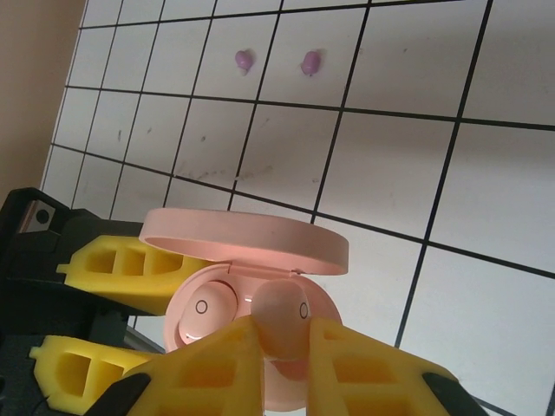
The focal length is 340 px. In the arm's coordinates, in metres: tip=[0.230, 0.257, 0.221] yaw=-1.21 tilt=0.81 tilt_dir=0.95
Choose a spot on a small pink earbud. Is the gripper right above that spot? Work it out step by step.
Small pink earbud: at (279, 316)
Going straight down, the gripper lands at: (284, 337)
Gap right in the image ~ 0.005 m
Gap up in the image ~ 0.008 m
Image right, in the arm's axes = (cos(yaw), sin(yaw)) = (cos(-1.21), sin(-1.21)) = (0.353, -0.936)
Image up, in the arm's axes = (-sin(yaw), cos(yaw)) = (0.936, 0.353)
Move = gap right * image right + gap up * image up = 0.005 * (0.353, -0.936) + 0.008 * (0.936, 0.353) = (0.009, -0.002) m
New position = tip + move = (0.230, 0.257) + (0.009, -0.002) = (0.239, 0.255) m
Length of the move = sqrt(0.009**2 + (-0.002)**2) = 0.009 m
Lined up (within 0.02 m)? 0.009 < 0.02, so yes
